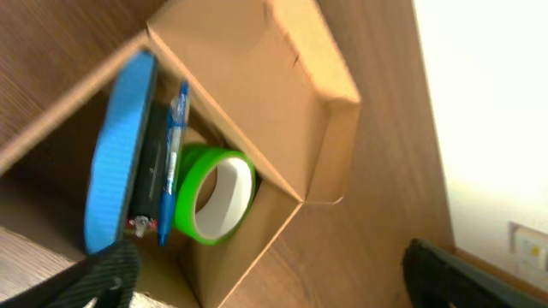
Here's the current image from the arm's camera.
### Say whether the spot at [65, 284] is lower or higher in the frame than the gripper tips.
lower

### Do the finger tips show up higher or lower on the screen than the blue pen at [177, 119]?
lower

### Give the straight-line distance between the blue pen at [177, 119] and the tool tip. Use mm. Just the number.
138

